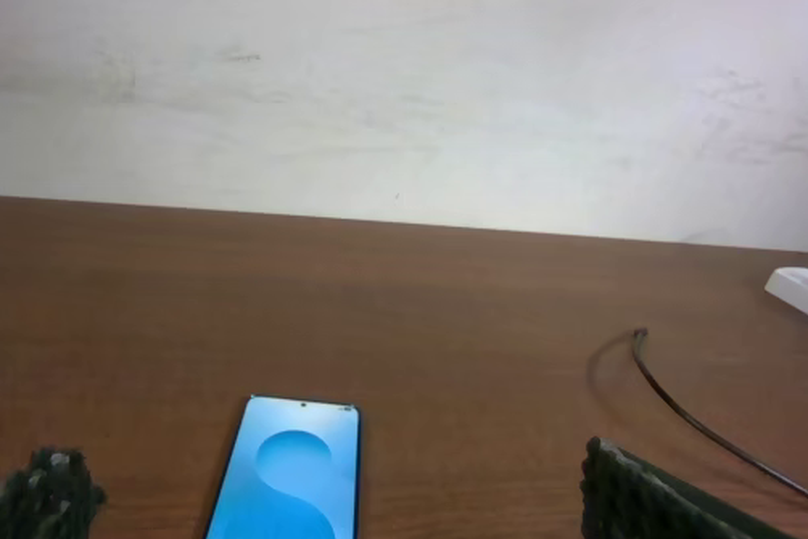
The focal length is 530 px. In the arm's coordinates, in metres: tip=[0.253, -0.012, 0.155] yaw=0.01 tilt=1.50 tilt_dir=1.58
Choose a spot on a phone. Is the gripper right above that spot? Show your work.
Phone: at (285, 514)
Going straight down, the gripper lands: below the image
Error right in the image ≈ -0.011 m
Error up in the image ≈ 0.114 m
Image right, in the arm's axes = (cos(yaw), sin(yaw)) = (cos(0.01), sin(0.01)) = (1.000, 0.010)
Image up, in the arm's axes = (-sin(yaw), cos(yaw)) = (-0.010, 1.000)
Move = error right · image right + error up · image up = -0.011 · (1.000, 0.010) + 0.114 · (-0.010, 1.000) = (-0.012, 0.114) m
New position = tip + move = (0.253, -0.012) + (-0.012, 0.114) = (0.241, 0.102) m
Distance to move = √((-0.012)² + 0.114²) = 0.115 m
Lined up (within 0.02 m)? 0.115 ≥ 0.02, so no
